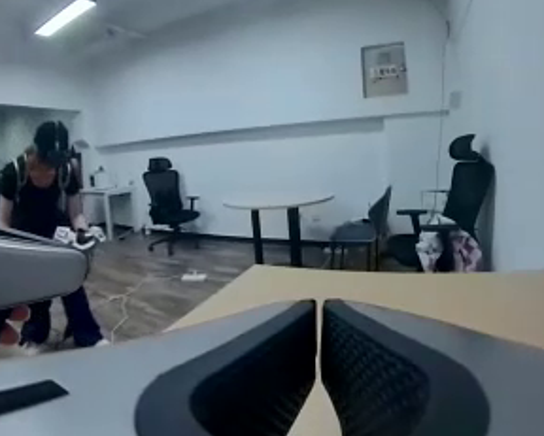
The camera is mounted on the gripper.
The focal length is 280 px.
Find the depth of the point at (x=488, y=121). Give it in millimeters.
1407 millimeters

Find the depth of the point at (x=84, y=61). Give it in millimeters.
4125 millimeters

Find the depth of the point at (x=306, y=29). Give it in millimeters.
2722 millimeters

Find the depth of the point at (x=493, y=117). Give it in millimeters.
1280 millimeters

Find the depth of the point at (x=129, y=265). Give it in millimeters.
3183 millimeters

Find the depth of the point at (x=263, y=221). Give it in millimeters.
3672 millimeters

